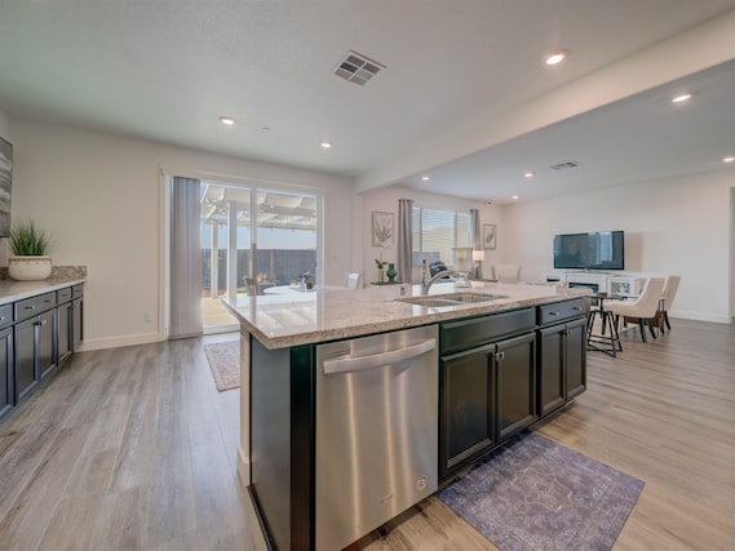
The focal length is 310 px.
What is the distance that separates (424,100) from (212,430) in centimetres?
339

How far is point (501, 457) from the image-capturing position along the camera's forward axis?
1813 mm

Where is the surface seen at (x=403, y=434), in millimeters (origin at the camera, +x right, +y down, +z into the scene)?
(154, 668, 1297)

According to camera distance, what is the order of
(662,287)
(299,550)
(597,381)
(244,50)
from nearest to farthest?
1. (299,550)
2. (244,50)
3. (597,381)
4. (662,287)

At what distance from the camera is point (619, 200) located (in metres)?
6.69

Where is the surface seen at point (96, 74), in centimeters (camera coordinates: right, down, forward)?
(-230, -171, 267)

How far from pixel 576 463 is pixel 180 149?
5406mm

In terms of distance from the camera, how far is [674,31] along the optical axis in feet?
6.76

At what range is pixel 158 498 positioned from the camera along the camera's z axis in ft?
4.97

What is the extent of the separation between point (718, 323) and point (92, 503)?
854 cm

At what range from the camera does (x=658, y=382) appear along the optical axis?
2.86m

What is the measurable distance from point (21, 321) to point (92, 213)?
2118 mm

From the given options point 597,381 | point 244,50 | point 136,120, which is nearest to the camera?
point 244,50

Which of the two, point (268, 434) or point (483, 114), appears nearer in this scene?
point (268, 434)

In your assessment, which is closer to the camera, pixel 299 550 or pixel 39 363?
pixel 299 550

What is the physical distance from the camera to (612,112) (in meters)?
3.33

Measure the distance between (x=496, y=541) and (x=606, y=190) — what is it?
8018 mm

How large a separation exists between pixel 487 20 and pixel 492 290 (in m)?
1.85

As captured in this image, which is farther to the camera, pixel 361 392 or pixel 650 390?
pixel 650 390

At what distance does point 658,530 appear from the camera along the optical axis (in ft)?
4.26

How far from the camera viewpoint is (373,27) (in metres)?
2.12

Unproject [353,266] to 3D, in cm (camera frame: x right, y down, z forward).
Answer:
(-27, -17, 600)

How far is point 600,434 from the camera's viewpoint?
2.03 m
